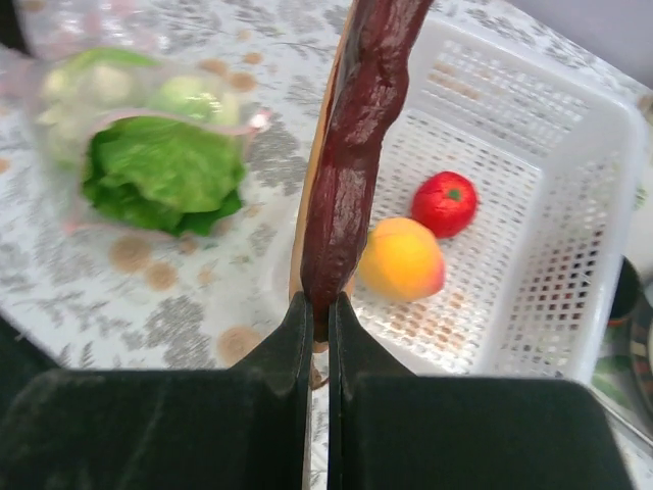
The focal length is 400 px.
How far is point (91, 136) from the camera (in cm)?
29.3
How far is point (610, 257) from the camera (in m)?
0.340
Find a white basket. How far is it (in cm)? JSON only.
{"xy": [549, 147], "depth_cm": 45.2}
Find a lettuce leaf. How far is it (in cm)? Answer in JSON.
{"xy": [161, 174], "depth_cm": 32.4}
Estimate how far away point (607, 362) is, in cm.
41.1
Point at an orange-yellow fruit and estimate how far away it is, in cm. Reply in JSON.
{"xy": [402, 260], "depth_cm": 34.6}
